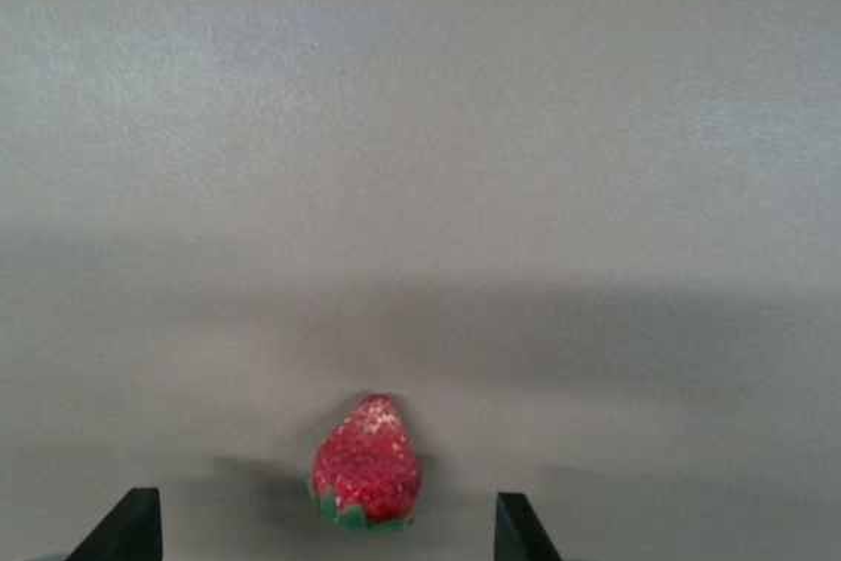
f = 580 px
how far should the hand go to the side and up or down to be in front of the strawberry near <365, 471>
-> 0.9 cm right, 1.5 cm up
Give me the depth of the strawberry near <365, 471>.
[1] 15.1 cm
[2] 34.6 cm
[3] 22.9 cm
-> 1
